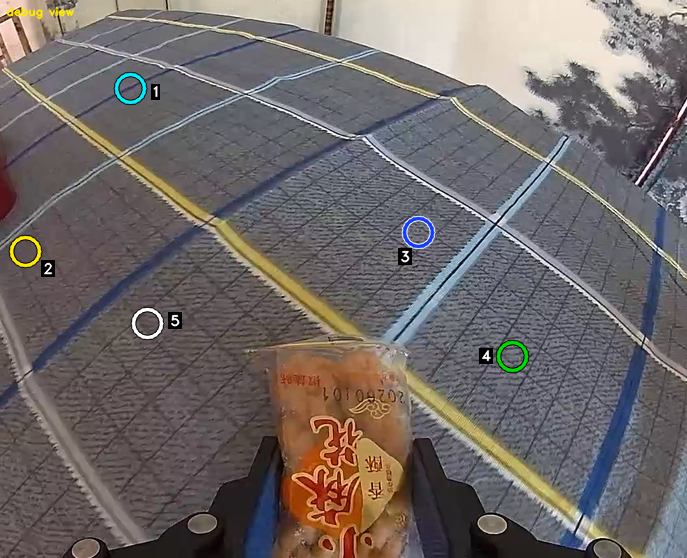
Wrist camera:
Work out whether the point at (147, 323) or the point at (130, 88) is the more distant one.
the point at (130, 88)
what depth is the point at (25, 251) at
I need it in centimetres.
17.0 centimetres
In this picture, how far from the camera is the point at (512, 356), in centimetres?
15.6 centimetres
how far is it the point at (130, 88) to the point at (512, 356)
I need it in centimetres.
36.2 centimetres
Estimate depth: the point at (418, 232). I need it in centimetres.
19.5 centimetres
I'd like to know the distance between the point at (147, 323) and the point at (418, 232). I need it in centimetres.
13.2 centimetres
